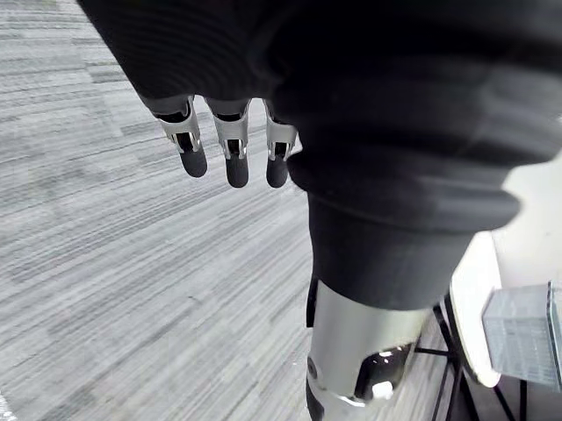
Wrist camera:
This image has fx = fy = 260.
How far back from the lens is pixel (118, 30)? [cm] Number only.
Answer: 6.2
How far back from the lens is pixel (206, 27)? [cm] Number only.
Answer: 5.8
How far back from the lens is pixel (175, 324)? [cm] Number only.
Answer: 61.7
